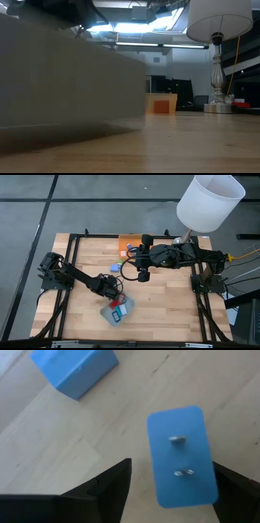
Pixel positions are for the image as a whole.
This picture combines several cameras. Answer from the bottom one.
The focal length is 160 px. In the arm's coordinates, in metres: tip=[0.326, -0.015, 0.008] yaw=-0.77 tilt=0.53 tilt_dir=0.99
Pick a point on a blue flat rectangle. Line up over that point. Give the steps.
Blue flat rectangle: pixel (182, 458)
Where the gripper would land: (166, 465)
Error right in the picture ≈ 0.009 m
Error up in the picture ≈ 0.003 m
Picture right, in the arm's axes = (cos(yaw), sin(yaw)) = (cos(-0.77), sin(-0.77)) = (0.718, -0.696)
Picture up, in the arm's axes = (-sin(yaw), cos(yaw)) = (0.696, 0.718)
Move = error right * picture right + error up * picture up = 0.009 * (0.718, -0.696) + 0.003 * (0.696, 0.718) = (0.009, -0.004) m
New position = tip + move = (0.326, -0.015) + (0.009, -0.004) = (0.335, -0.019) m
Distance to move = sqrt(0.009^2 + (-0.004)^2) = 0.010 m
Lined up already (within 0.02 m)? 0.010 < 0.02, so yes
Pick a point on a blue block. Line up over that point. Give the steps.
Blue block: pixel (73, 369)
Where the gripper would land: (166, 465)
Error right in the picture ≈ -0.069 m
Error up in the picture ≈ 0.072 m
Picture right, in the arm's axes = (cos(yaw), sin(yaw)) = (cos(-0.77), sin(-0.77)) = (0.718, -0.696)
Picture up, in the arm's axes = (-sin(yaw), cos(yaw)) = (0.696, 0.718)
Move = error right * picture right + error up * picture up = -0.069 * (0.718, -0.696) + 0.072 * (0.696, 0.718) = (0.001, 0.100) m
New position = tip + move = (0.326, -0.015) + (0.001, 0.100) = (0.327, 0.085) m
Distance to move = sqrt(0.001^2 + 0.100^2) = 0.100 m
Lined up already (within 0.02 m)? 0.100 >= 0.02, so no
